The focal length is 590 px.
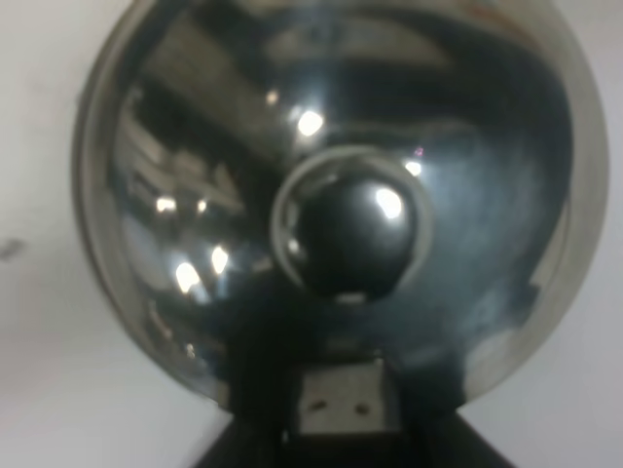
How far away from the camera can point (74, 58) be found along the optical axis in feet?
0.752

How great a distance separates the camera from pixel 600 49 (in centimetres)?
35.3

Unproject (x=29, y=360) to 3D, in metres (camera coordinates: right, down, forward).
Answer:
(-0.149, 0.066, 0.314)

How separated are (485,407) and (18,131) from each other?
286mm

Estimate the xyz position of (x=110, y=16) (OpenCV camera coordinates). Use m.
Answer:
(-0.077, -0.083, 0.227)

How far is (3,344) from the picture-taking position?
0.298 meters

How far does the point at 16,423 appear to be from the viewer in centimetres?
33.9

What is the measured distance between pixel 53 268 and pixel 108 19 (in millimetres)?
122

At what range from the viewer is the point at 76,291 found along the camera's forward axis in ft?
0.989

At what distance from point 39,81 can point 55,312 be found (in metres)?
0.126

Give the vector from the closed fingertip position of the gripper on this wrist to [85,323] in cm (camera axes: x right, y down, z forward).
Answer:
(-12.4, 1.7, 19.8)

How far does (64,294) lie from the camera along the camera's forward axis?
0.298m

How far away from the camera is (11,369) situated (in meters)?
0.311

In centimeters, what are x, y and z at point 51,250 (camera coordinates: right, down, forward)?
(-12.2, 0.7, 27.7)

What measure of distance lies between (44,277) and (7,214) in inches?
1.67

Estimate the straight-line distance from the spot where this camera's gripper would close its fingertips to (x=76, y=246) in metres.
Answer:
0.201

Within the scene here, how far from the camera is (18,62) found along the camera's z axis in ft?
0.718

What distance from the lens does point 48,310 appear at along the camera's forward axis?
0.982 ft

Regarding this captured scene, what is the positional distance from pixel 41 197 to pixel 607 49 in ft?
1.040
